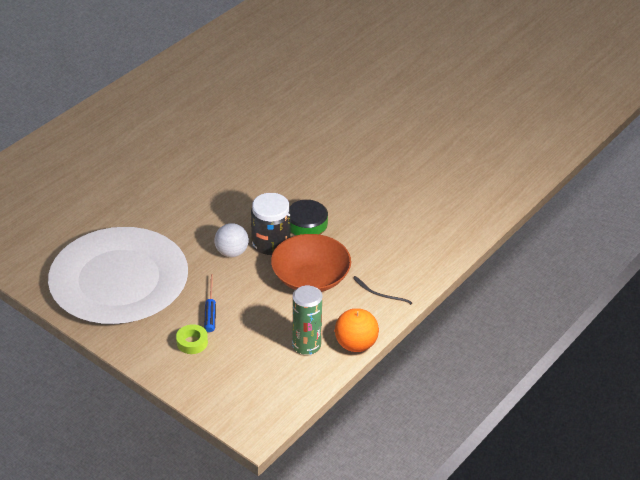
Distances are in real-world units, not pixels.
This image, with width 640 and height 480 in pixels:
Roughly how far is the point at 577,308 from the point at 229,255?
145.7 cm

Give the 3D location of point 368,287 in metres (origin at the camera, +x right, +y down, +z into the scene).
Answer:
(0.093, 0.091, 2.491)

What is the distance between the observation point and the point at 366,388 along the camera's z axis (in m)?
3.42

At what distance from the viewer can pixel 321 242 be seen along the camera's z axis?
8.337ft

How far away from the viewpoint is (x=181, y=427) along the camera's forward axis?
10.887 feet

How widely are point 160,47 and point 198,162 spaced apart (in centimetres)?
189.9

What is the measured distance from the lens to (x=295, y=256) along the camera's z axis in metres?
2.54

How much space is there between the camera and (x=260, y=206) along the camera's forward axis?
250.8 cm

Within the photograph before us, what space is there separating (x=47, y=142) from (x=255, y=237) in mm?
577

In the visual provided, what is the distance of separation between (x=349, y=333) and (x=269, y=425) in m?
0.22

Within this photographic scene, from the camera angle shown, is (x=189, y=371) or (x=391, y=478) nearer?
(x=189, y=371)

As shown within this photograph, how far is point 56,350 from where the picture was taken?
3.51 m

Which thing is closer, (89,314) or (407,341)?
(89,314)

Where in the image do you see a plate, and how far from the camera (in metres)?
(118,275), 2.506 metres

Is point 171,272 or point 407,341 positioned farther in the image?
point 407,341

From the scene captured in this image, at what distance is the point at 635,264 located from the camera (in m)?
2.23

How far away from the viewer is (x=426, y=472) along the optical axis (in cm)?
322.6

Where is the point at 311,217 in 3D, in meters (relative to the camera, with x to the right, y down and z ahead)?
(-0.017, -0.045, 2.593)
